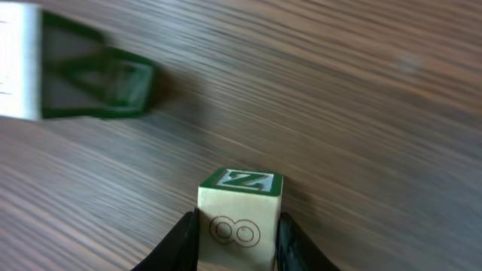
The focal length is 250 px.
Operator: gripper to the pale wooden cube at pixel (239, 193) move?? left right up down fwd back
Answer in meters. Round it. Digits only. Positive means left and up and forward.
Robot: [0.00, 0.02, 0.00]
